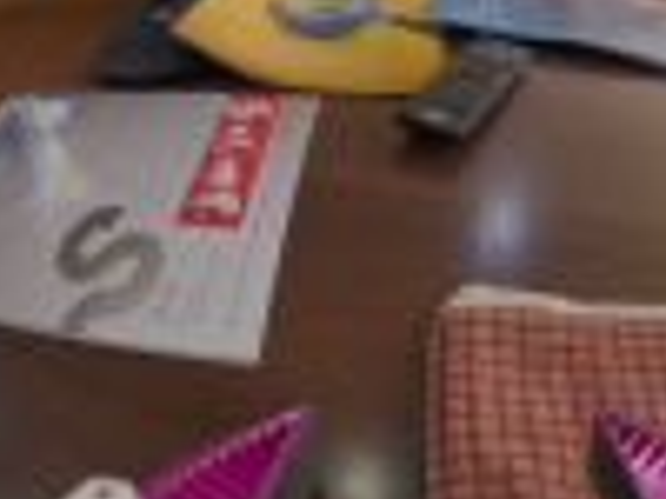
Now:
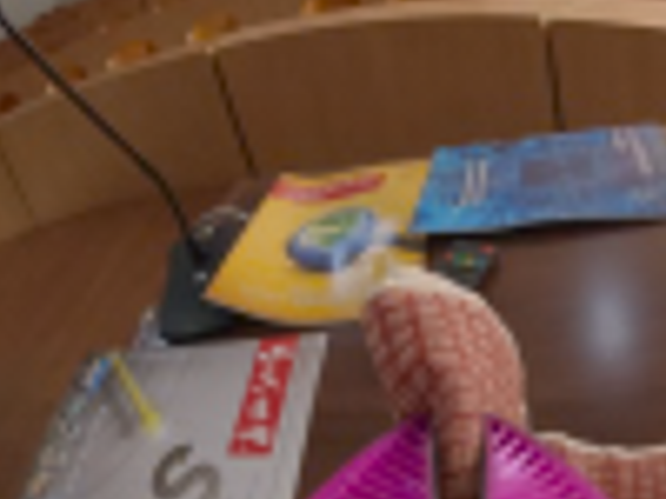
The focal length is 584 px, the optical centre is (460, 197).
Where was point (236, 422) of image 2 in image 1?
[191, 185]
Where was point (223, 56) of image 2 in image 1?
out of view
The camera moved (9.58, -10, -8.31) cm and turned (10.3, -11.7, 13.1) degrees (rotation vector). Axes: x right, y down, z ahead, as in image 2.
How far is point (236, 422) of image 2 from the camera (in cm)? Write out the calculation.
Match in image 1: (191, 185)
Lens distortion: too large to triangulate
Estimated depth ≈ 41.2 cm
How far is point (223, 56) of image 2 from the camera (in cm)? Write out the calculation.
Match in image 1: out of view, so can't triangulate
Estimated depth ≈ 259.5 cm
